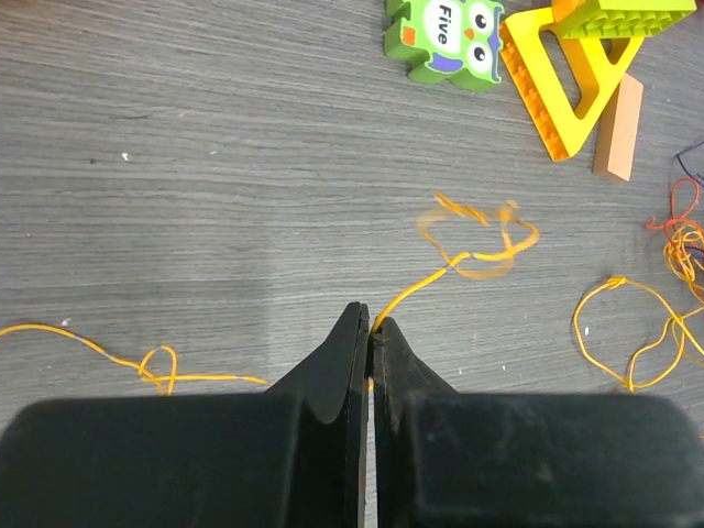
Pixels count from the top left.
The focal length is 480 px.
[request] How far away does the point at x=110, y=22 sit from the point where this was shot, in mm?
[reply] 206
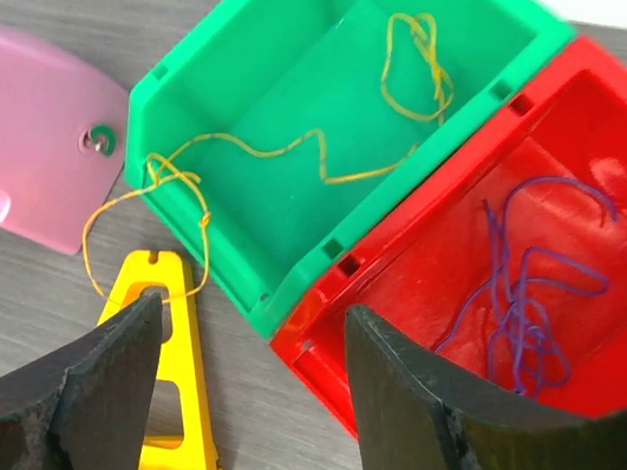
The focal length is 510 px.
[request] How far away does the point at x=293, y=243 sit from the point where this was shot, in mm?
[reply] 286
